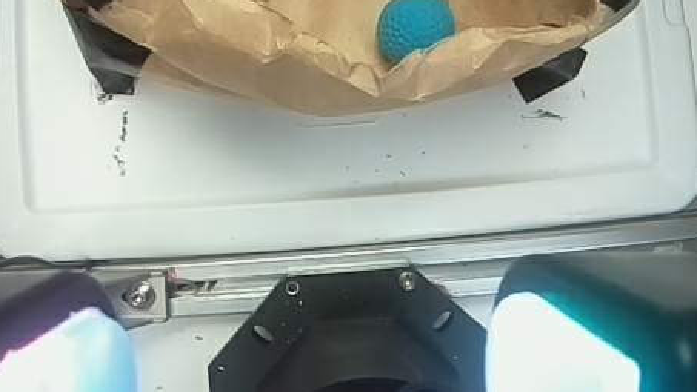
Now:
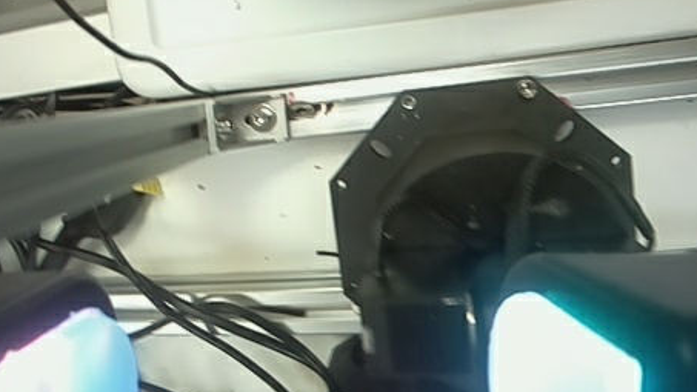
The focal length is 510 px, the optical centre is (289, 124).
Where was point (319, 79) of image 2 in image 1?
[202, 253]
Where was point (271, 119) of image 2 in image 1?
[150, 297]
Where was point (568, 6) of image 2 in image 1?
[446, 196]
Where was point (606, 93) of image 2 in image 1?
[482, 281]
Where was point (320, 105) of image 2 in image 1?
[203, 282]
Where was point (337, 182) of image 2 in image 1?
[216, 367]
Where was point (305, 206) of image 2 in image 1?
[183, 381]
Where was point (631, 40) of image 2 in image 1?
[503, 229]
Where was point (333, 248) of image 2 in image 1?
out of view
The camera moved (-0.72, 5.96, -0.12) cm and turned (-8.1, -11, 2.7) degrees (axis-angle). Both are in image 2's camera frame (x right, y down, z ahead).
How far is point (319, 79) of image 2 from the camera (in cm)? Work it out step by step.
Match in image 1: (202, 253)
Lens distortion: small
Without the rotation = (202, 253) rotated by (8.1, 11, -2.7) degrees = (306, 179)
Parallax in y = 179 − 79 = 100 px
Pixels from centre = 179 − 124 = 55 px
Depth = (focal length × move down − pixels from centre × move ahead) ÷ parallax = (510 × 5.96 − 55 × (-0.12)) ÷ 100 = (3039.6 − (-6.6)) ÷ 100 = 3046.2 ÷ 100 = 30.5 cm
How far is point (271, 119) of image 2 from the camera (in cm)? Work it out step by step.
Match in image 1: (150, 297)
Lens distortion: small
Without the rotation = (150, 297) rotated by (8.1, 11, -2.7) degrees = (260, 219)
Parallax in y = 219 − 119 = 100 px
Pixels from centre = 219 − 124 = 95 px
Depth = (focal length × move down − pixels from centre × move ahead) ÷ parallax = (510 × 5.96 − 95 × (-0.12)) ÷ 100 = (3039.6 − (-11.4)) ÷ 100 = 3051 ÷ 100 = 30.5 cm
